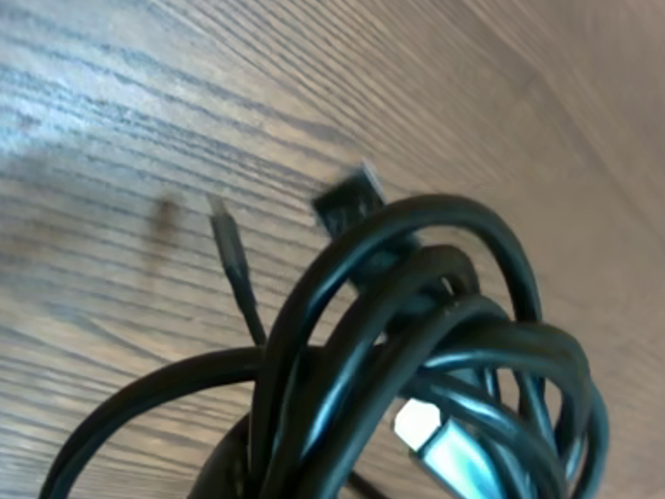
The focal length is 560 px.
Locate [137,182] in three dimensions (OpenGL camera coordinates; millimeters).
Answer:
(-77, 26, -215)

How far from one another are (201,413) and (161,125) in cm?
12.7

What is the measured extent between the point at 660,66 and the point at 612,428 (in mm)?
295

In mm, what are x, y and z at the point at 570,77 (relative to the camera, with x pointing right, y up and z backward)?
(150, 109, -378)

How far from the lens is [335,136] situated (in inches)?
10.66

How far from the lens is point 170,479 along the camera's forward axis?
0.244 m

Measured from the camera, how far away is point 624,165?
17.23 inches

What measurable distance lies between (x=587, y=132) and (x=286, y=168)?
0.244 meters

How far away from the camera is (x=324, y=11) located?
10.09 inches

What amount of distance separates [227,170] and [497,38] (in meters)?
0.184

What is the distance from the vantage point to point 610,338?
1.550 ft

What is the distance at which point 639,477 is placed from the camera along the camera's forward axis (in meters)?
0.560

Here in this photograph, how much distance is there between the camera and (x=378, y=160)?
0.952ft

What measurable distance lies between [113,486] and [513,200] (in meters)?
0.278

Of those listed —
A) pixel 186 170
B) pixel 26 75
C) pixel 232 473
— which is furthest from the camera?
pixel 186 170

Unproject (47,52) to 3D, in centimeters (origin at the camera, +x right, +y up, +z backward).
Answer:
(-9.9, 6.8, -18.8)

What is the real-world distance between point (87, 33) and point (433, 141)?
0.603 feet

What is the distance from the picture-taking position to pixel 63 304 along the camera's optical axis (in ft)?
0.669

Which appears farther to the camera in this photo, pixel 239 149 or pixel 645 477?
pixel 645 477

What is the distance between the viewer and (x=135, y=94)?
8.25 inches

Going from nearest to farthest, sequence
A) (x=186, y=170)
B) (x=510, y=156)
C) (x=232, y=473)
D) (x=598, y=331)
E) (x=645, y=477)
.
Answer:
1. (x=232, y=473)
2. (x=186, y=170)
3. (x=510, y=156)
4. (x=598, y=331)
5. (x=645, y=477)

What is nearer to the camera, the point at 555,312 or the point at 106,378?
the point at 106,378
